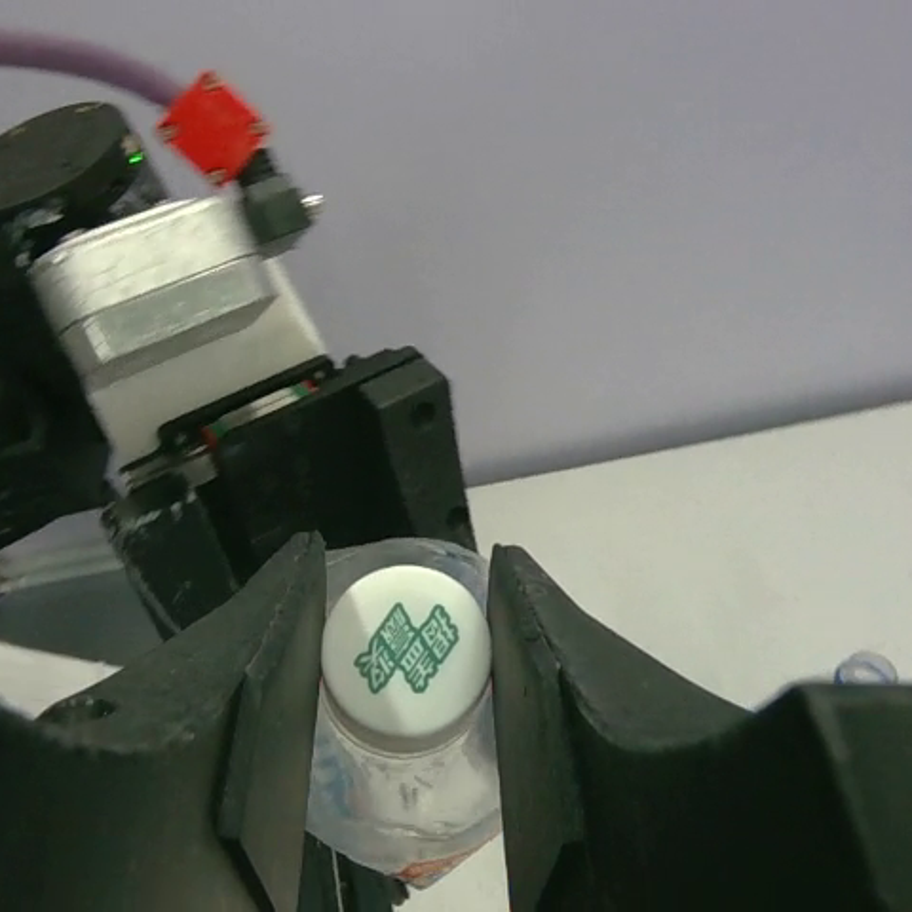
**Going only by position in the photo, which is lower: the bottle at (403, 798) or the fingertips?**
the bottle at (403, 798)

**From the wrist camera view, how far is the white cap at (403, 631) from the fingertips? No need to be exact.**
2 centimeters

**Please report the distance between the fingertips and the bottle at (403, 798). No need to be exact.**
5 centimeters

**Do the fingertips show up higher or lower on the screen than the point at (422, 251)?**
lower

